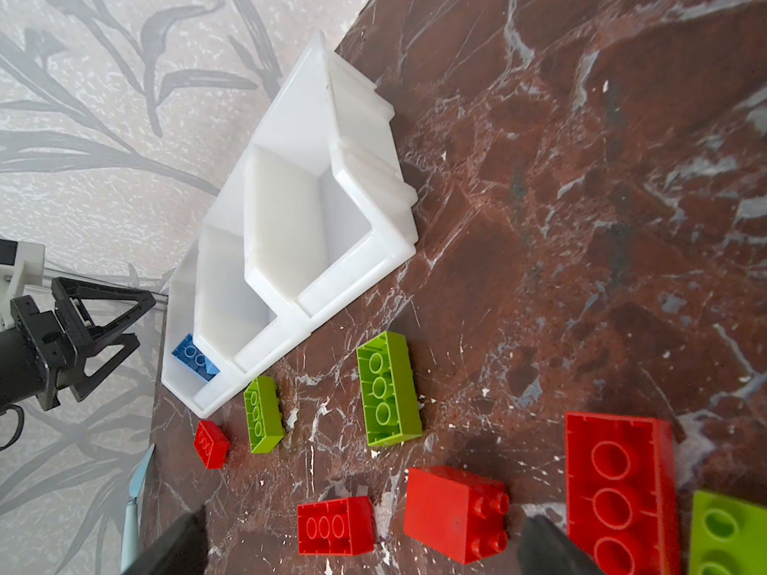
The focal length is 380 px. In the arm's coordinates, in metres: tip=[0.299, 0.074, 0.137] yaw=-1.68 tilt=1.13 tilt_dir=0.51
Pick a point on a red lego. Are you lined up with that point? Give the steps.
Red lego: pixel (622, 499)
Spot straight below the gripper: (577, 501)
Error right in the picture ~ 0.023 m
Error up in the picture ~ 0.003 m
Picture right, in the arm's axes = (cos(yaw), sin(yaw)) = (cos(-1.68), sin(-1.68)) = (-0.109, -0.994)
Picture up, in the arm's axes = (-sin(yaw), cos(yaw)) = (0.994, -0.109)
Move = error right * picture right + error up * picture up = 0.023 * (-0.109, -0.994) + 0.003 * (0.994, -0.109) = (0.000, -0.023) m
Target = tip + move = (0.299, 0.074) + (0.000, -0.023) = (0.299, 0.051) m
Distance to move = sqrt(0.000**2 + (-0.023)**2) = 0.023 m
Lined up (within 0.02 m)? 0.023 >= 0.02, so no
